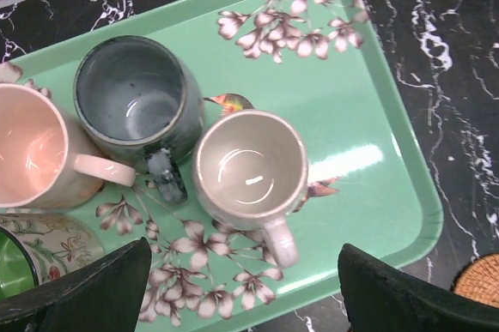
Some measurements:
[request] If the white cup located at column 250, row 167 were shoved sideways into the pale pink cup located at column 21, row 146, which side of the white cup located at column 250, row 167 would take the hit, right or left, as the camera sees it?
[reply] left
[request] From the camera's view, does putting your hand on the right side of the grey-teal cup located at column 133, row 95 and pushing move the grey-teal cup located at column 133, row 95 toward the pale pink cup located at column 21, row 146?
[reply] yes
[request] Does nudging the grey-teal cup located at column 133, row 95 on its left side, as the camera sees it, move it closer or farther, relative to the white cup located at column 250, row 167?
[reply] closer
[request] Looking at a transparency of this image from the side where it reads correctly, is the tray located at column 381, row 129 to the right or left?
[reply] right
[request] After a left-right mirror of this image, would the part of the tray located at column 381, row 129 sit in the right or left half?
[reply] left
